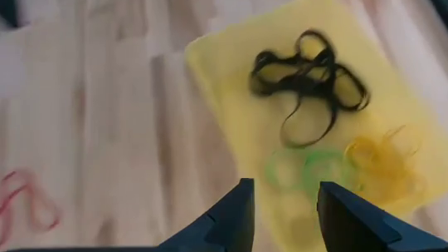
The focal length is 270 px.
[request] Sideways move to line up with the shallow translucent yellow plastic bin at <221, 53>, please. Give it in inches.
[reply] left 2.4 in
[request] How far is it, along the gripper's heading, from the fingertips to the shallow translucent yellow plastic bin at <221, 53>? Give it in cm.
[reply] 23.0 cm
